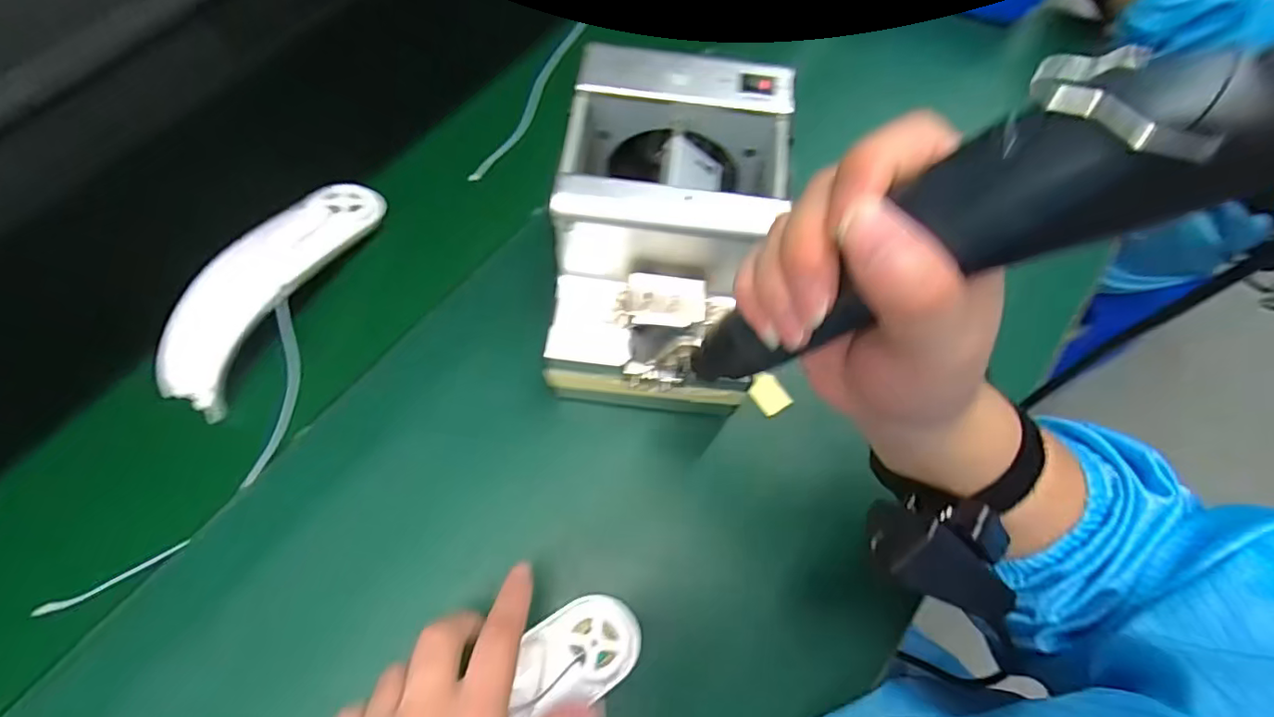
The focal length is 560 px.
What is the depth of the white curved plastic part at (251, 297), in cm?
40.8
